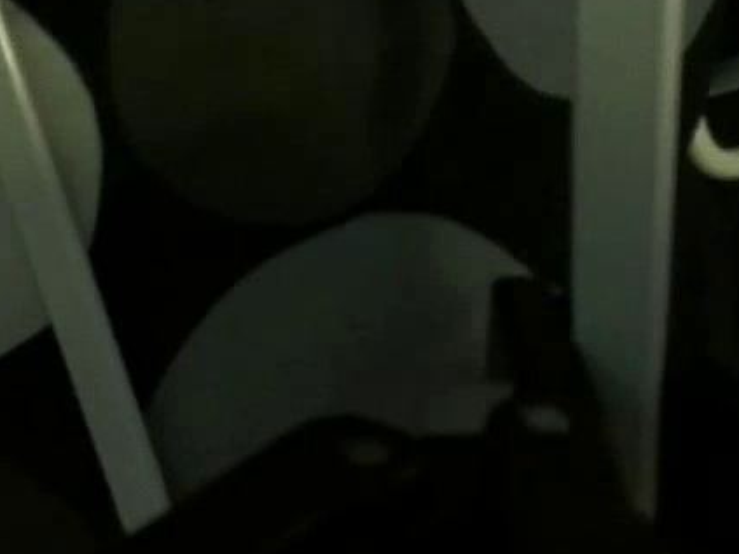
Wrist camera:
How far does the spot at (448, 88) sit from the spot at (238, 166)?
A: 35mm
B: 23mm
A: 35mm
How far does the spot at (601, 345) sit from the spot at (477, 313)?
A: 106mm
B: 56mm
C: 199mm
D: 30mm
B: 56mm
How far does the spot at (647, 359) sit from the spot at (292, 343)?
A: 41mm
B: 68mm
B: 68mm
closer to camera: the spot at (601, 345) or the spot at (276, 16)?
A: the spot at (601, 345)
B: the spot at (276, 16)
A: the spot at (601, 345)
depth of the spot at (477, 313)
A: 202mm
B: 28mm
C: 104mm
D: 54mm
A: 202mm
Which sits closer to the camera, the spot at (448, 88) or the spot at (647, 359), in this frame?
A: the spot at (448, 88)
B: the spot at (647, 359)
B: the spot at (647, 359)
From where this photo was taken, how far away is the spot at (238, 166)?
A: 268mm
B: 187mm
B: 187mm
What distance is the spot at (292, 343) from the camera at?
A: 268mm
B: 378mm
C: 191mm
C: 191mm
